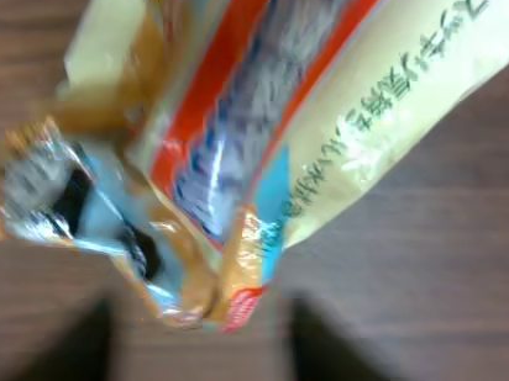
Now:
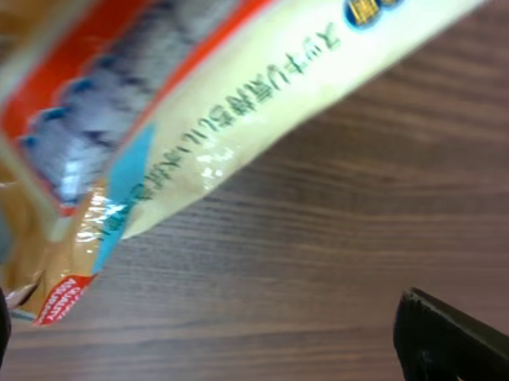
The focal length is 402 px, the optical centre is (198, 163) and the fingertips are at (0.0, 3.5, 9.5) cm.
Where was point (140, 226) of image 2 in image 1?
[299, 237]
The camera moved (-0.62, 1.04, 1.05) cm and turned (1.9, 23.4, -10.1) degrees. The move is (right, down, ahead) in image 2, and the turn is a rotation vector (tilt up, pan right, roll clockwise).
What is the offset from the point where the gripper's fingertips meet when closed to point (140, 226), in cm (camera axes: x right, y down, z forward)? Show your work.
Match in image 1: (299, 237)
Lens distortion: small
Corrected for the turn = (299, 237) rotated by (-1.9, -23.4, 10.1) degrees = (117, 252)
Parallax in y = 252 − 226 = 26 px
Pixels from centre = 252 − 163 = 89 px
Depth = (focal length × move down − pixels from centre × move ahead) ÷ parallax = (402 × 1.04 − 89 × 1.05) ÷ 26 = (418.08 − 93.45) ÷ 26 = 324.63 ÷ 26 = 12.5 cm
Right of the camera = (x − centre x) × depth ÷ focal length = (140 − 198) × 12.5 ÷ 402 = -1.8 cm
Down from the camera = (y − centre y) × depth ÷ focal length = (226 − 163) × 12.5 ÷ 402 = 2.0 cm
From the fingertips = (right, down, depth) − fingertips = (-1.8, 2.0, 12.5) − (0.0, 3.5, 9.5) = (-1.8, -1.5, 3.0) cm
Is that point where the fingertips would close? no
